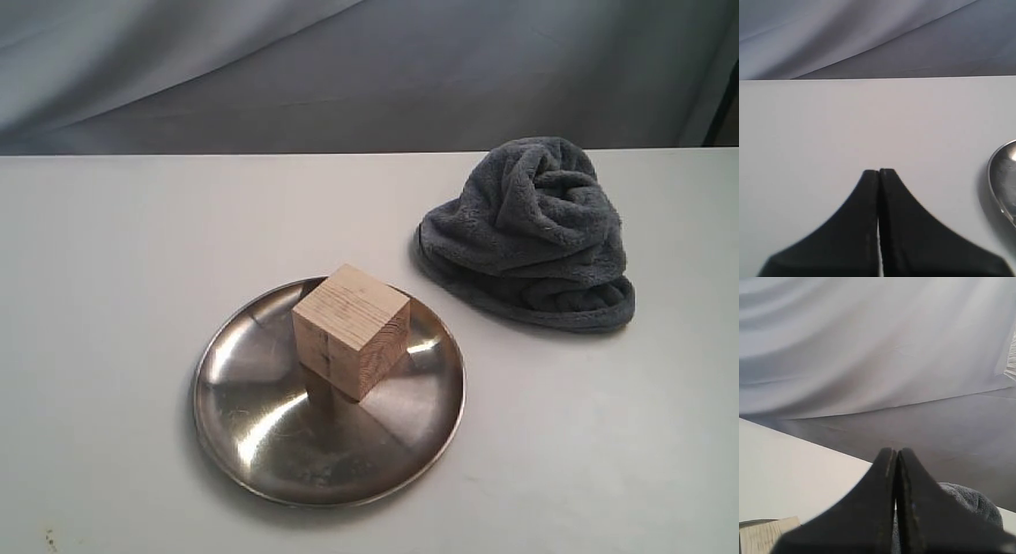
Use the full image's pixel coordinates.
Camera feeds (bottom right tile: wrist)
Which sits in front relative to the camera, pixel 804,486 or the cube near 766,534?
cube near 766,534

Distance of the towel near 974,502 from the lens? [cm]
51.4

So how far away from us is pixel 1000,484 in this picture? [cm]
108.4

